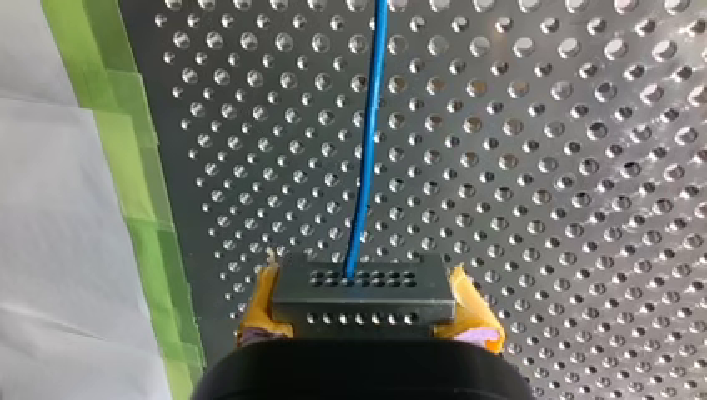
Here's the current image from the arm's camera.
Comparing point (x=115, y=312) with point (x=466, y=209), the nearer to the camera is point (x=466, y=209).
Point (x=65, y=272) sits 0.433 metres from the camera.
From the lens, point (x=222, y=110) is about 0.296 metres away.
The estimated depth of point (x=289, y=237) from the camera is 0.338 metres.
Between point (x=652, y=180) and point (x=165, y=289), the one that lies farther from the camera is point (x=165, y=289).
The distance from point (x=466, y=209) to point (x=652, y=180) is 0.096 metres.
